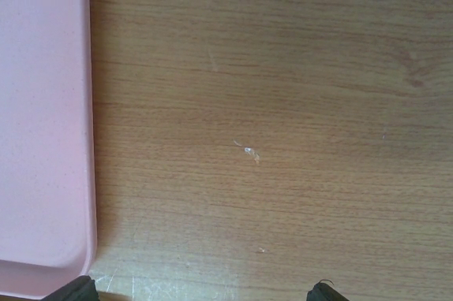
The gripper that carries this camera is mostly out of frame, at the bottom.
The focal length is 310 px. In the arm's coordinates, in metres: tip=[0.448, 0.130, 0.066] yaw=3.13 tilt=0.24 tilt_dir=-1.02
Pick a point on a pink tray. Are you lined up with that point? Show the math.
Pink tray: pixel (22, 209)
Going straight down, the gripper lands at: (219, 233)
Offset right in the image ≈ -0.100 m
Offset up in the image ≈ 0.008 m
Image right, in the arm's axes = (cos(yaw), sin(yaw)) = (cos(3.13), sin(3.13)) = (-1.000, 0.012)
Image up, in the arm's axes = (-sin(yaw), cos(yaw)) = (-0.012, -1.000)
Move = offset right * image right + offset up * image up = -0.100 * (-1.000, 0.012) + 0.008 * (-0.012, -1.000) = (0.100, -0.009) m
Goal = tip + move = (0.448, 0.130) + (0.100, -0.009) = (0.548, 0.121) m
Distance to move = sqrt(0.100^2 + (-0.009)^2) = 0.100 m
Lined up (within 0.02 m)? 0.100 >= 0.02, so no
